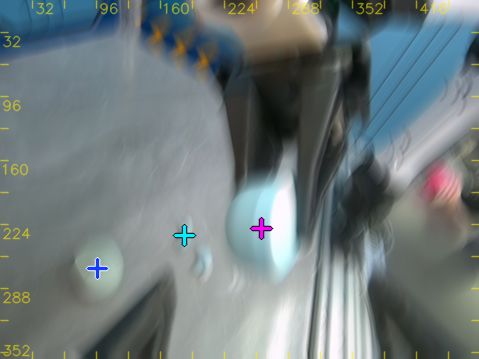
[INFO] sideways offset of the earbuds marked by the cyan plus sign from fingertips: left by 12.6cm
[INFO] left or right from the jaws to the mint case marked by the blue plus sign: left
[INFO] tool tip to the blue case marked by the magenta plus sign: 2.1cm
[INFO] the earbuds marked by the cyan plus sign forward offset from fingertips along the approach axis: 20.1cm
